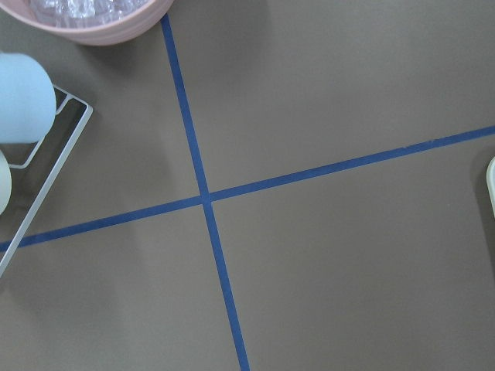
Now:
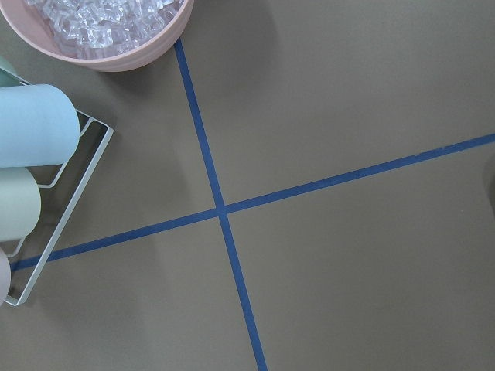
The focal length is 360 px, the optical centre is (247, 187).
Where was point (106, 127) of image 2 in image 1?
[85, 106]
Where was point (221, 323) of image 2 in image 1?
[202, 314]
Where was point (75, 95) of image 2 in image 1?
[52, 69]
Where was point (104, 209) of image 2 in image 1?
[81, 192]
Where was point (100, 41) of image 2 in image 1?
[81, 10]
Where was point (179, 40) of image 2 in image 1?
[167, 16]
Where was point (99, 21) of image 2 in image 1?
out of view
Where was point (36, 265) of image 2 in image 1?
[7, 250]
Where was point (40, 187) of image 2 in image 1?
[11, 167]
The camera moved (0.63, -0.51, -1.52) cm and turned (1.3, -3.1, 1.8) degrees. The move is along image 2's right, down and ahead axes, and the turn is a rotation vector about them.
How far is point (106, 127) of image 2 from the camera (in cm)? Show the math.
Match in image 1: (85, 106)
Lens distortion: small
With the camera's turn undone = (85, 106) rotated by (-1.3, 3.1, -1.8) degrees = (106, 121)
Shift in y = 121 - 127 = -6 px, too small to triangulate
Depth ≈ 42.2 cm
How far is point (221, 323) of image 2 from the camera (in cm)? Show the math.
Match in image 1: (202, 314)
Lens distortion: small
With the camera's turn undone = (202, 314) rotated by (-1.3, 3.1, -1.8) degrees = (226, 324)
Shift in x = 226 - 221 = 5 px, too small to triangulate
Depth ≈ 40.9 cm
